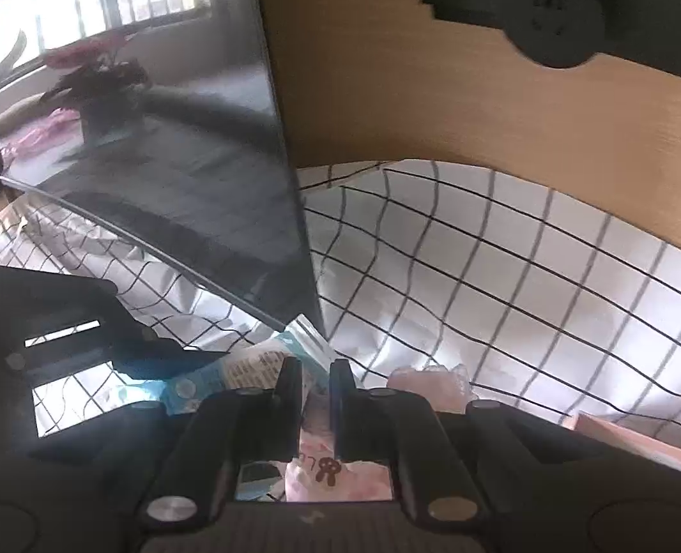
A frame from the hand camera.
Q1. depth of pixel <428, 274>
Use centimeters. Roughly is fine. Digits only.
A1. 41

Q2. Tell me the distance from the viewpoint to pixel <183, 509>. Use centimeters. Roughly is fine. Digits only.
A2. 6

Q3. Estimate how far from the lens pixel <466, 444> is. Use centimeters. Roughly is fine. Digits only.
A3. 8

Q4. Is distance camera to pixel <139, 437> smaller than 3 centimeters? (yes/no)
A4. No.

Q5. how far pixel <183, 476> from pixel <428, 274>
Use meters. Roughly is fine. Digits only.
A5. 0.37

